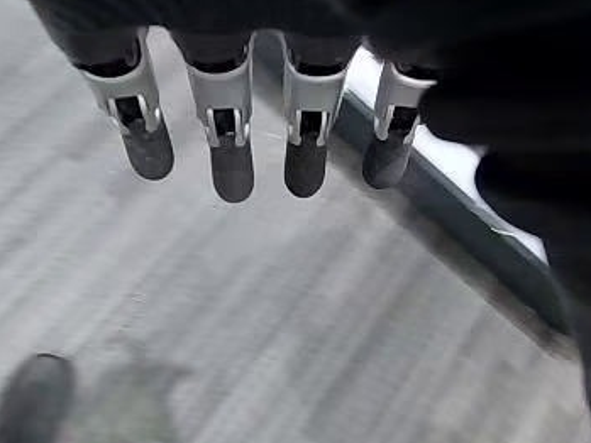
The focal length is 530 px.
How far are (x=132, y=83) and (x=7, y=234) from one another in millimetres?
460

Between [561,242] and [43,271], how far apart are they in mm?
534

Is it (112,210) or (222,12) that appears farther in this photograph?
(112,210)

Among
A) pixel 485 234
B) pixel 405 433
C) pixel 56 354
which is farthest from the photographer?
pixel 485 234

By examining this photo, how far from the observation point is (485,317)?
651mm

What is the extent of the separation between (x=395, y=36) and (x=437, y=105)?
0.012 meters

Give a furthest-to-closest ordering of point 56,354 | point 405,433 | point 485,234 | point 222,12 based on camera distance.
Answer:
point 485,234, point 405,433, point 56,354, point 222,12

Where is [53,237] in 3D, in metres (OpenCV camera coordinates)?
(-0.247, 0.017, 0.528)

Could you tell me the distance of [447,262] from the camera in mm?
654

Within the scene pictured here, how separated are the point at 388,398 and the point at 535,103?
0.573m

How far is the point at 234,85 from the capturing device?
5.72 inches

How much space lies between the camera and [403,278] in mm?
631

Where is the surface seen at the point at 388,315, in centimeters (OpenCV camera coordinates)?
(10.7, 11.0, 61.4)

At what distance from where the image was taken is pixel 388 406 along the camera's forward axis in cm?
58.8

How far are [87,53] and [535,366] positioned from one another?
26.82 inches

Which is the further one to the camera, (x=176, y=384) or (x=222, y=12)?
(x=176, y=384)

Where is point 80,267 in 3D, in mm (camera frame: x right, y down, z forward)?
(-220, 48, 529)

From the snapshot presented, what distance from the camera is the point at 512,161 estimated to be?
7.3 centimetres

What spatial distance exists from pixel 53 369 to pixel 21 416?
68 mm

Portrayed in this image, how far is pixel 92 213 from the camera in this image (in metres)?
0.544

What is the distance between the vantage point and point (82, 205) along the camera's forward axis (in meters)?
0.543

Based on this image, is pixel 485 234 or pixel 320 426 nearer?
pixel 320 426

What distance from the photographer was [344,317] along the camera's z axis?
1.963 feet
